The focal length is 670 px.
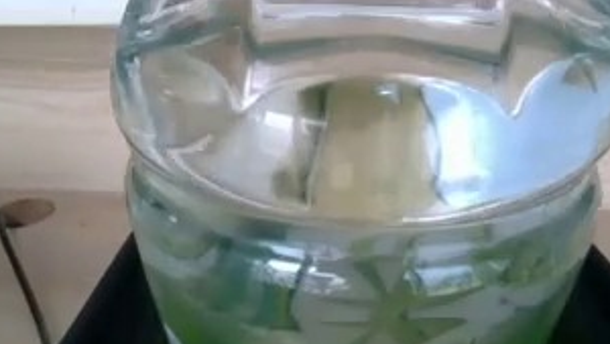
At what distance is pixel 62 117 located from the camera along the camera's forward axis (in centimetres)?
52.8

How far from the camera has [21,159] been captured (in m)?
0.551

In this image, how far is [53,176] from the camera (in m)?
0.553

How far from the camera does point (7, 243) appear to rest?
1.573ft

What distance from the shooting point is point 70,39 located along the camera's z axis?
497mm

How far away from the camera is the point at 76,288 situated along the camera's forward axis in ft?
1.418

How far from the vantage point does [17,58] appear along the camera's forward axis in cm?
51.0

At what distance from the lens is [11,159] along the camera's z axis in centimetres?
55.3

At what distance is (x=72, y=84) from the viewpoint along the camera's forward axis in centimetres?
51.4
